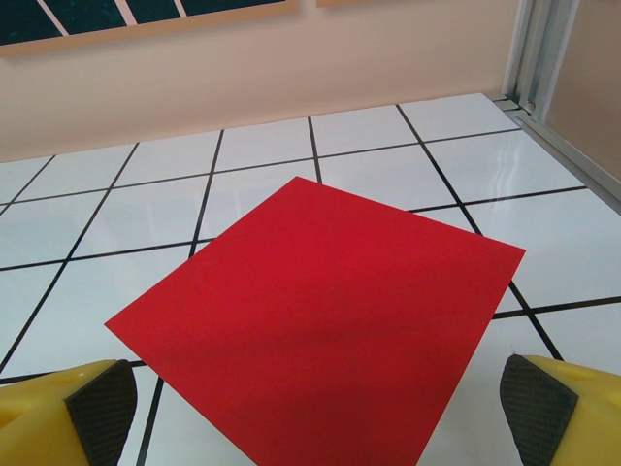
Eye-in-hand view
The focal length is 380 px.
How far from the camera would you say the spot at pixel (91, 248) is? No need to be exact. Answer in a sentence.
From where the picture was taken, the spot at pixel (91, 248) is about 30 cm away.
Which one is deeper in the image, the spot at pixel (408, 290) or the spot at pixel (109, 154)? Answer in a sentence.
Ranking the spot at pixel (109, 154) and the spot at pixel (408, 290) by depth, the farther comes out as the spot at pixel (109, 154).
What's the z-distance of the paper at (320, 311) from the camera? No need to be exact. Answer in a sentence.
In this image, the depth of the paper at (320, 311) is roughly 23 cm.
